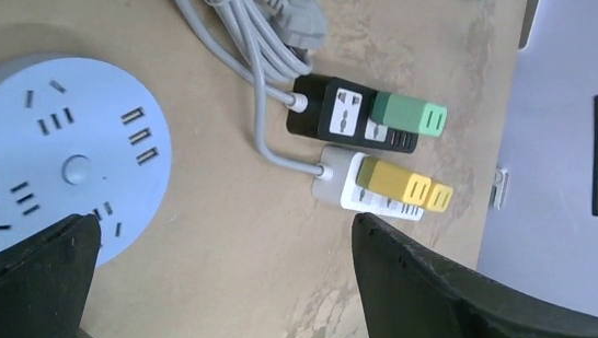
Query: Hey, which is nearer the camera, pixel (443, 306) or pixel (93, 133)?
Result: pixel (443, 306)
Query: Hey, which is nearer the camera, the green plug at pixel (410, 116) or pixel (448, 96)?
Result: the green plug at pixel (410, 116)
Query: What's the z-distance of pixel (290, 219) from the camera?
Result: ~15.6 inches
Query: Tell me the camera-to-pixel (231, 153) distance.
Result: ~13.0 inches
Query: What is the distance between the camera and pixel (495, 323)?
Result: ~2.8 inches
